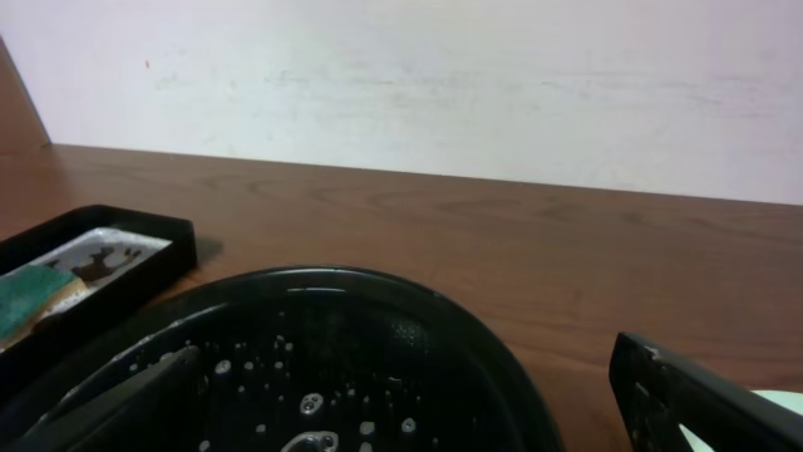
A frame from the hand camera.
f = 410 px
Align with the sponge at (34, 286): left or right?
Left.

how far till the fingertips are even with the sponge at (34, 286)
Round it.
24 cm.

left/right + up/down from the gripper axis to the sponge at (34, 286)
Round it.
Left 34 cm and down 14 cm.

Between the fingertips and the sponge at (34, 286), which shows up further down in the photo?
The fingertips.

